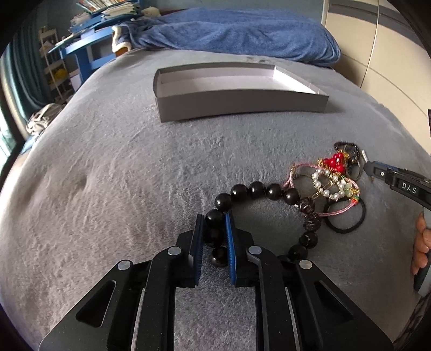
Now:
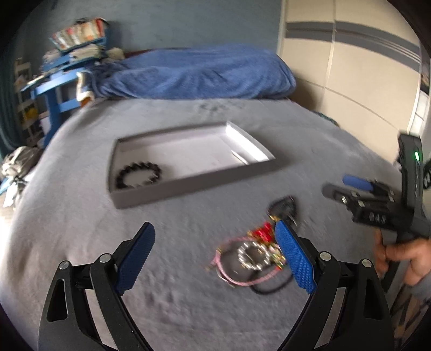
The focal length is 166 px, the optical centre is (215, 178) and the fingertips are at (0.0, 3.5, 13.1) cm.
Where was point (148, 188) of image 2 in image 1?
[202, 93]
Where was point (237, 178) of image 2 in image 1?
[294, 108]
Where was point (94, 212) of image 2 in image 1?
[131, 128]
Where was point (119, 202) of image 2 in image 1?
[166, 113]
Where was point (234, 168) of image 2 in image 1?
[291, 92]
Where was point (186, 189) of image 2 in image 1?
[243, 108]
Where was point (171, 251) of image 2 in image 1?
[232, 167]
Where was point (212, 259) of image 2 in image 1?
[285, 180]
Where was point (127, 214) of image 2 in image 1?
[174, 128]
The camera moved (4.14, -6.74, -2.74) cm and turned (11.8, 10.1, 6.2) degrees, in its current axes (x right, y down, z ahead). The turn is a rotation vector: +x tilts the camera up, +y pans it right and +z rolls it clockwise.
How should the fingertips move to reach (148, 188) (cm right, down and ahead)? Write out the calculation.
Match in image 1: (202, 93)
Lens distortion: too large to triangulate
Estimated depth: about 21.9 cm
Right of the camera: about -9.4 cm
Down from the camera: about 1.3 cm
Offset = (right, down, depth) - fingertips = (-9.4, 1.3, 21.9) - (0.0, 3.5, 13.1) = (-9.4, -2.2, 8.8) cm
Would the fingertips close on that exact spot? no
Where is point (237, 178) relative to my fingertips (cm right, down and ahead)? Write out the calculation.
Match in image 1: (294, 108)
Lens distortion: too large to triangulate
Estimated depth: about 28.8 cm
Right of the camera = (x - centre x) * depth / focal length = (237 - 215) * 28.8 / 166 = 3.8 cm
Down from the camera = (y - centre y) * depth / focal length = (178 - 178) * 28.8 / 166 = 0.0 cm
Offset = (right, down, depth) - fingertips = (3.8, 0.0, 28.8) - (0.0, 3.5, 13.1) = (3.8, -3.5, 15.7) cm
Would the fingertips close on that exact spot? no
